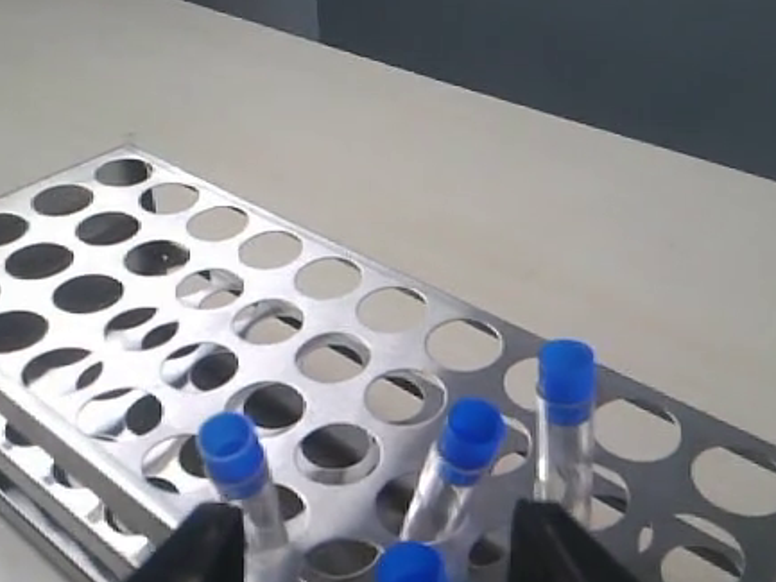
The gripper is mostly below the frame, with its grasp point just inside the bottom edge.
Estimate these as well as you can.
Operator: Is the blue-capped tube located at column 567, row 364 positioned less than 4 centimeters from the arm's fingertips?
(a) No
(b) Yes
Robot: a
